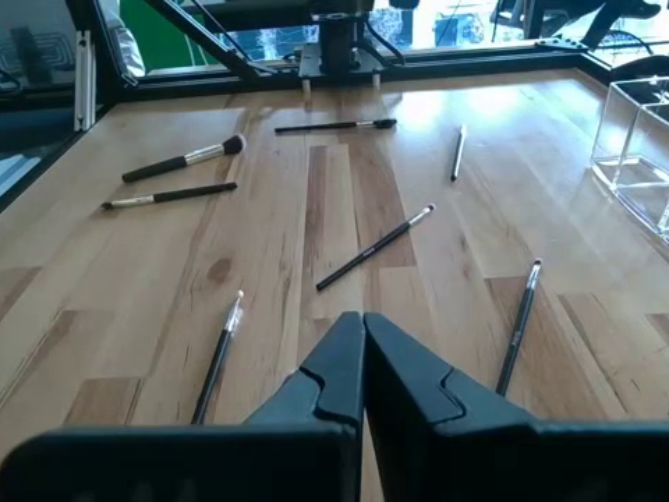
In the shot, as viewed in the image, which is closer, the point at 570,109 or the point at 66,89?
the point at 570,109

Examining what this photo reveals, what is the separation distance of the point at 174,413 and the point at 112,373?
5.8cm

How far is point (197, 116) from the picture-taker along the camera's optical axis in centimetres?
63.9

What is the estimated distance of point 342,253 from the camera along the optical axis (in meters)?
0.366

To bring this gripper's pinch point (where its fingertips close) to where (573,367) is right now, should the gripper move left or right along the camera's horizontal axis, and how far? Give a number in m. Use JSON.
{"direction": "right", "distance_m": 0.131}

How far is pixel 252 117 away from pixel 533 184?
373mm

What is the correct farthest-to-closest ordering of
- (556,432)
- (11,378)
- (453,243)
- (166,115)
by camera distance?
(166,115), (453,243), (11,378), (556,432)

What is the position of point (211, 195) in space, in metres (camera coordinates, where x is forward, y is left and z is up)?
(0.452, 0.124, 0.055)

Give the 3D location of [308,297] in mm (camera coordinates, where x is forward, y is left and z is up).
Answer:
(326, 19, -33)

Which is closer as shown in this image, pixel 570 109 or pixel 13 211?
pixel 13 211

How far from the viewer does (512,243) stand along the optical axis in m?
0.362

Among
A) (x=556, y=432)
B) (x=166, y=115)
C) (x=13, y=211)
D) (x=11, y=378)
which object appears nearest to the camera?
(x=556, y=432)

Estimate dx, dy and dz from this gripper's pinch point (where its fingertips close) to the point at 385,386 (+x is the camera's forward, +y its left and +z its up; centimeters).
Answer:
(-2.9, -0.1, -0.5)

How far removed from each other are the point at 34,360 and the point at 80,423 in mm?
71

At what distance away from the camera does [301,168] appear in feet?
1.610

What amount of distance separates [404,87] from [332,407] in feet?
2.228

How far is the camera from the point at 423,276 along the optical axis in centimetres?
33.6

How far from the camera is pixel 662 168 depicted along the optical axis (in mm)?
435

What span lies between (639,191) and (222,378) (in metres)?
0.386

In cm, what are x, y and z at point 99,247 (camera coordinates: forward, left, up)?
(39.2, 20.6, 0.3)

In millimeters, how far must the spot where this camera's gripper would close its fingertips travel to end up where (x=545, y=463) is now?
73

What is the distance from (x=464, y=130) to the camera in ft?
1.767

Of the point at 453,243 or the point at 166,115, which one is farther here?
the point at 166,115

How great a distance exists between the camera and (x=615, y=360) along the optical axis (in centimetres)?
26.7

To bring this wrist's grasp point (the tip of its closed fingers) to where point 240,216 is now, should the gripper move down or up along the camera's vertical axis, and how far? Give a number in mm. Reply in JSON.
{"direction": "up", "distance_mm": 50}

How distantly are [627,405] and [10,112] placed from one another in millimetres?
846

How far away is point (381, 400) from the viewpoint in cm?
8.4
